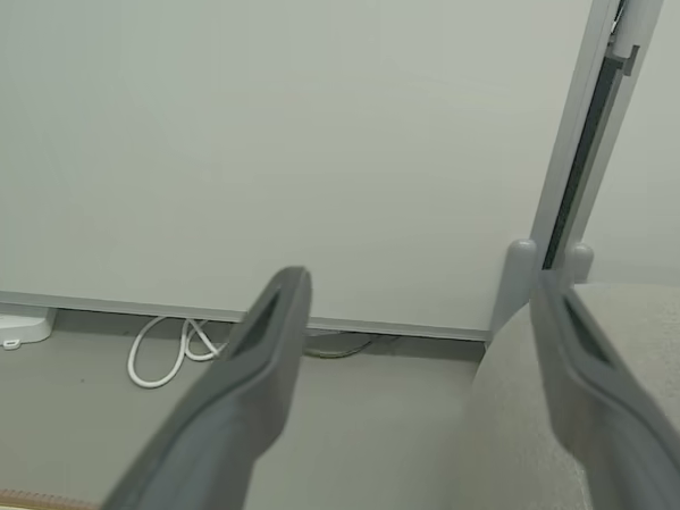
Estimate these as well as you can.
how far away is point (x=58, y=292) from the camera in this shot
32.7in
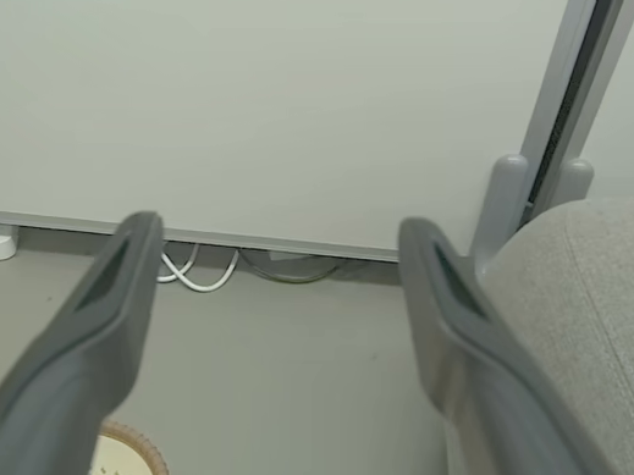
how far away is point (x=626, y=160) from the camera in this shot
28.9in
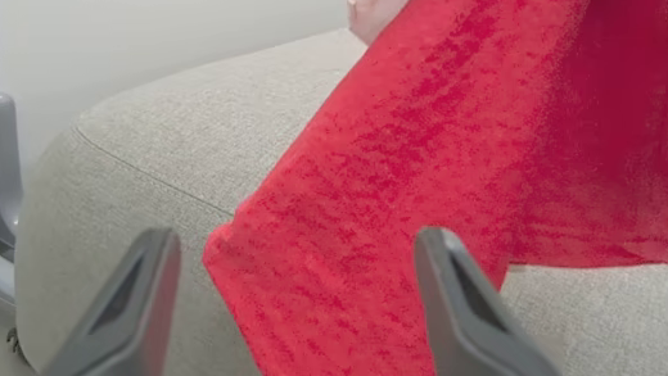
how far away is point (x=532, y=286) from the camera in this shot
14.6in
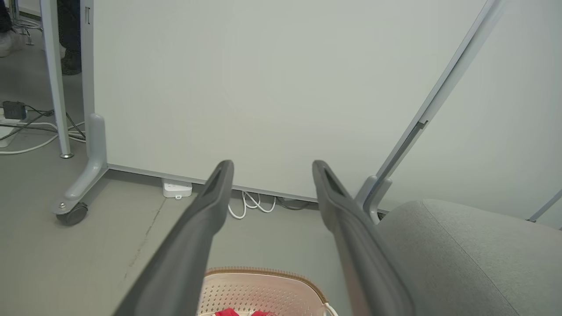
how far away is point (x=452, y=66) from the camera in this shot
25.8in
